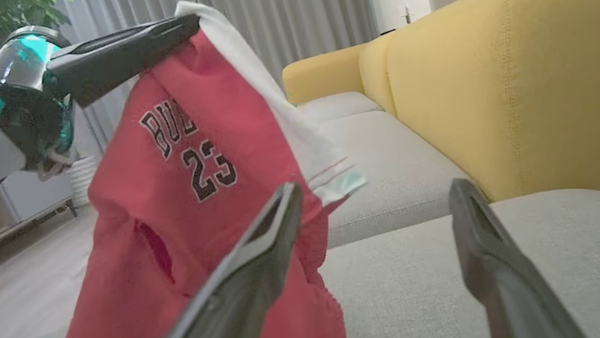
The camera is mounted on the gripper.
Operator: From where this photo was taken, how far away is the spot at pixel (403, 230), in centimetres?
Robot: 50.8 centimetres.
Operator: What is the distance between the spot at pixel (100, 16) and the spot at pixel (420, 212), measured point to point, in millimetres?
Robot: 3942 millimetres.
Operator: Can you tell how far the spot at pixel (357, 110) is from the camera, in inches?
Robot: 70.8 inches.
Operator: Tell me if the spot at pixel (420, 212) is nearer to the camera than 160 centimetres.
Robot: Yes.
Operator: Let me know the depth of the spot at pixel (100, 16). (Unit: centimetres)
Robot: 369.4 centimetres.
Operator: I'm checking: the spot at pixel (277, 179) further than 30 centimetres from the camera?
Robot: No.
